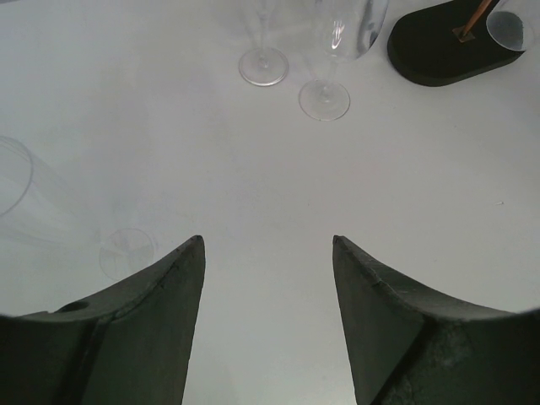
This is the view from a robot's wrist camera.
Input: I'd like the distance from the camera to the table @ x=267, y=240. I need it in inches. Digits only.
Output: 14.8
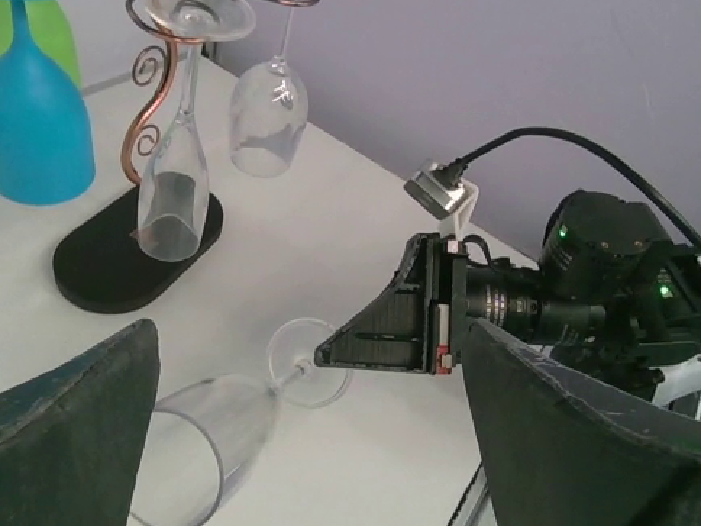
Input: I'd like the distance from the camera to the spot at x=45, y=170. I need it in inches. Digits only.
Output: 15.7
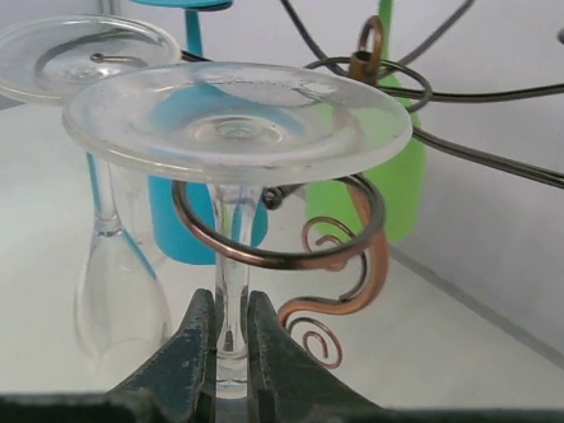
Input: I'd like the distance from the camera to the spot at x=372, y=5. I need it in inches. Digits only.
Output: 22.0
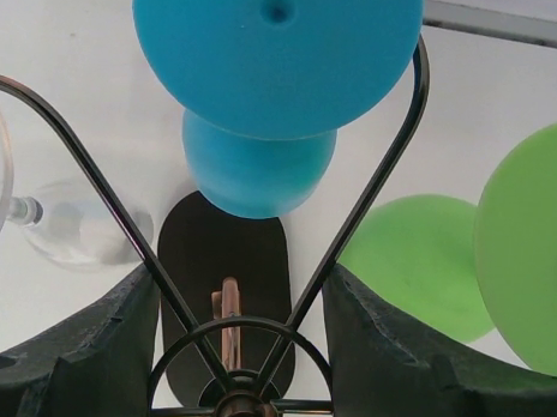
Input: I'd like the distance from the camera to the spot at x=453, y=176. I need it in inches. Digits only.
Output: 19.4
